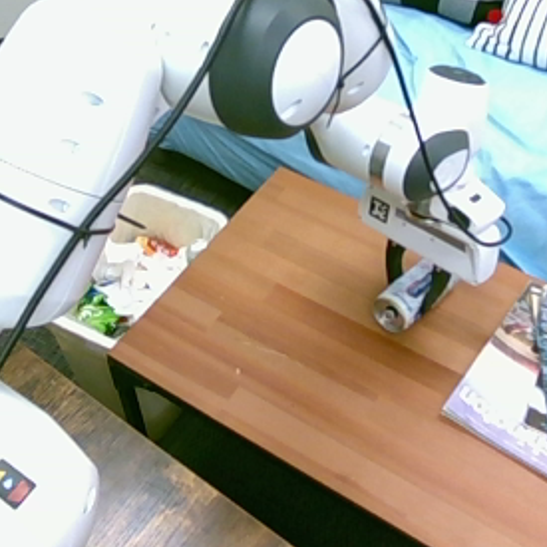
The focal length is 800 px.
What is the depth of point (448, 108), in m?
0.87
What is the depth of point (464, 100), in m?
0.88
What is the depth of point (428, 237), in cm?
101.6
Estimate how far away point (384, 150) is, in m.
0.86
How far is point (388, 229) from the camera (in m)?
1.06
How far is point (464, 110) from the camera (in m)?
0.89
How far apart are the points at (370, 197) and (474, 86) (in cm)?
23.5
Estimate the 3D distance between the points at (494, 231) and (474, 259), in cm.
4.1
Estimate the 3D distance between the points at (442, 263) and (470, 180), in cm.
11.9
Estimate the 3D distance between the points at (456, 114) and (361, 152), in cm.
11.3
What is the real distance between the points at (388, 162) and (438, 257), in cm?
21.1
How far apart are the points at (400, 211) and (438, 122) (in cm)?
20.1
